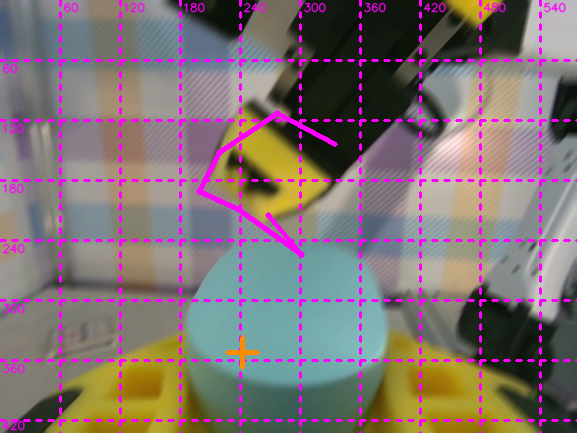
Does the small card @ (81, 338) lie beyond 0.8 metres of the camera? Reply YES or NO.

NO

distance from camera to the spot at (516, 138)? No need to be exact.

around 0.65 metres

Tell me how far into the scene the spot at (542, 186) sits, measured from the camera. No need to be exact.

around 0.38 metres

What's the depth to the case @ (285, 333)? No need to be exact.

around 0.06 metres

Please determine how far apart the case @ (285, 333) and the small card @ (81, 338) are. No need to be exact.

around 0.58 metres

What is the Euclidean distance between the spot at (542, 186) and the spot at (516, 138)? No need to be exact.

around 0.33 metres

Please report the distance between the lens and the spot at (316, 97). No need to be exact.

around 0.18 metres

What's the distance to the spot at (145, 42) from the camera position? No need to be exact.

around 0.66 metres

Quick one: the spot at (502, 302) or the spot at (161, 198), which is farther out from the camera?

the spot at (161, 198)

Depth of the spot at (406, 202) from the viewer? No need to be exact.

around 0.70 metres

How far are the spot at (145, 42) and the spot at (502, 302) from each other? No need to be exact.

around 0.71 metres

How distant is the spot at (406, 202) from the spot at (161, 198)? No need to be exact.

around 0.50 metres

